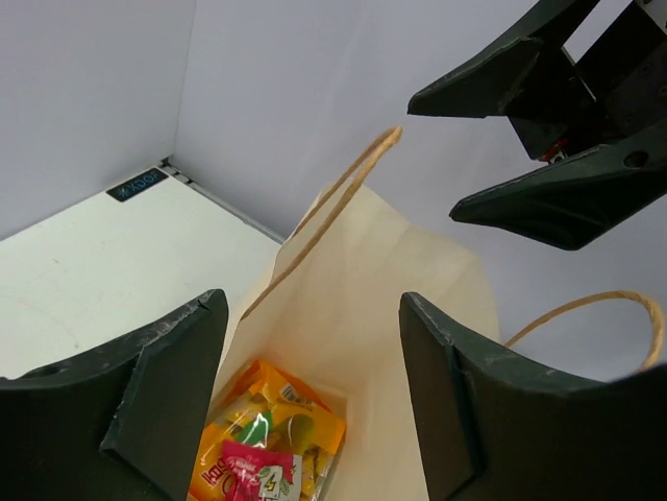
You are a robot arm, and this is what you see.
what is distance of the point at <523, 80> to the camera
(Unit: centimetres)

24.2

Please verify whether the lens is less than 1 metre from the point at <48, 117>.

Yes

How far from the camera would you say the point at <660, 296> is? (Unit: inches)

21.9

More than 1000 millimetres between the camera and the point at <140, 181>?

No

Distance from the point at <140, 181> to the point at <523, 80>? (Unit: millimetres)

621

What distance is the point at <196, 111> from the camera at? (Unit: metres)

0.704

